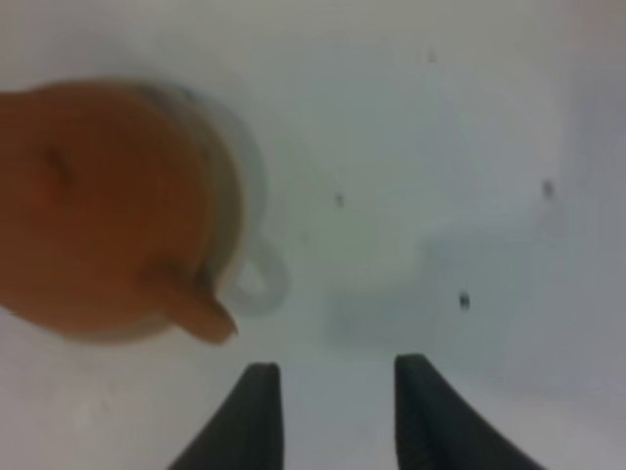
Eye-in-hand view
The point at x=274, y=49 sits 26.1 centimetres from the camera.
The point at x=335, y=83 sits 26.2 centimetres from the camera.
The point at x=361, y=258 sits 25.9 centimetres from the camera.
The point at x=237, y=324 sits 25.4 centimetres from the camera.
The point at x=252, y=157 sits 25.9 centimetres from the camera.
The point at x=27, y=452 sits 24.7 centimetres from the camera.
